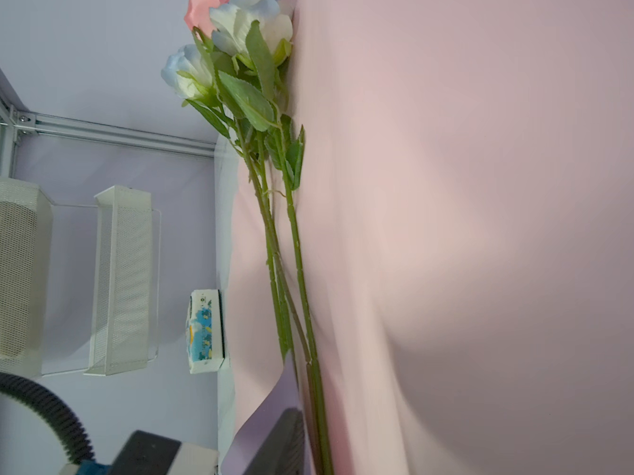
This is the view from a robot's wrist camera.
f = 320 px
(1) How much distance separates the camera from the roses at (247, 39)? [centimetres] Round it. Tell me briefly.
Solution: The roses at (247, 39) has a depth from the camera of 26 centimetres.
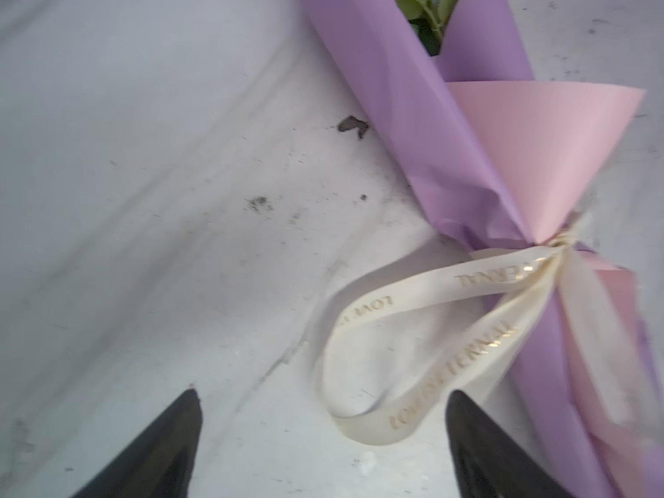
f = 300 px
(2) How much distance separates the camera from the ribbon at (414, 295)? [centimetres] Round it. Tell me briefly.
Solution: The ribbon at (414, 295) has a depth from the camera of 26 centimetres.
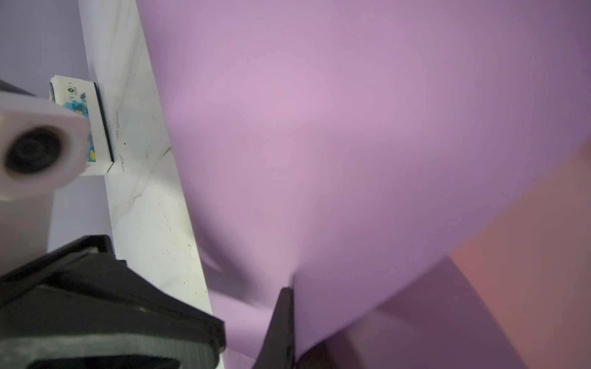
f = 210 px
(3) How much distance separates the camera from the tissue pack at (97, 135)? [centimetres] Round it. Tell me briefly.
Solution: The tissue pack at (97, 135) has a depth from the camera of 35 centimetres.
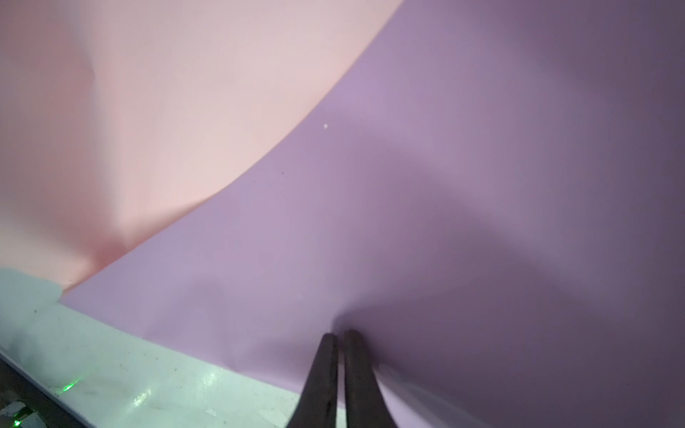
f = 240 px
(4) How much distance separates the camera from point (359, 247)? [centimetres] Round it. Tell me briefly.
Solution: Point (359, 247) has a depth from the camera of 9 centimetres.
